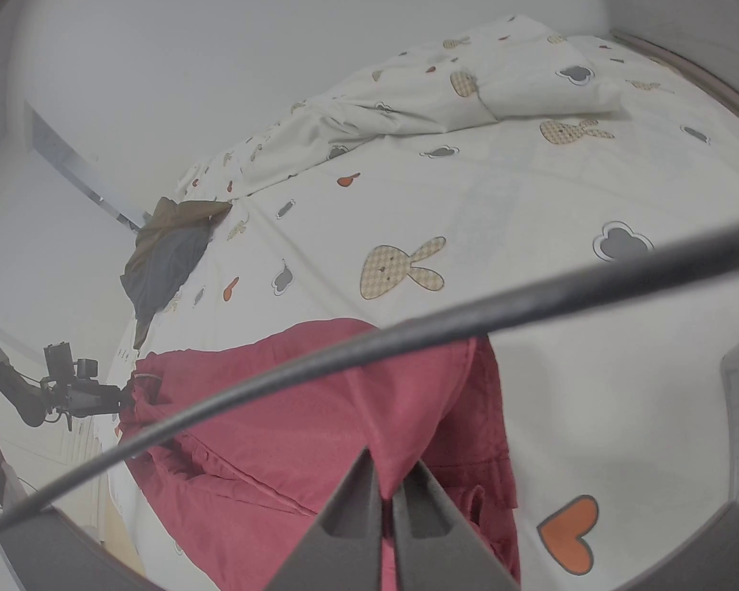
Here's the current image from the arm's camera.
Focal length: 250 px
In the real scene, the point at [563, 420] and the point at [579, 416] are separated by 0.9 cm, point to point.
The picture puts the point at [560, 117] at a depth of 21.8 cm.
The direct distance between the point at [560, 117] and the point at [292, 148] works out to 50.9 cm.
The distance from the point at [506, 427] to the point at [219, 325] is 37.1 cm.
